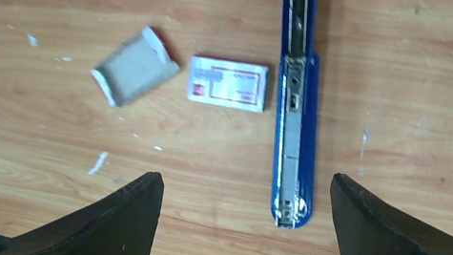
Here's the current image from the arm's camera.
remaining gripper advance to the white carton seen at 220,82? A rough figure will do. Say it as you would aloud.
Answer: Six inches
From the jaws, how far left or right is the white carton seen at 220,82? A rough figure will do. Say it as you would aloud.
Answer: Left by one inch
